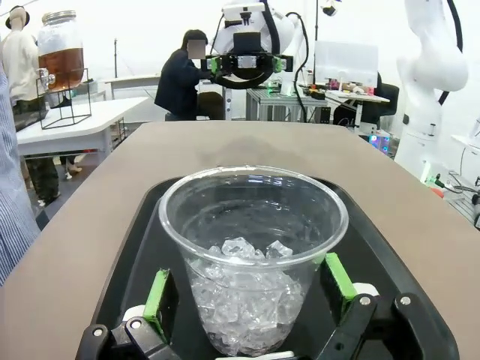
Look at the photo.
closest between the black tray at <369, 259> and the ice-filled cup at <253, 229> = ice-filled cup
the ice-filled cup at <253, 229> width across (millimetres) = 84
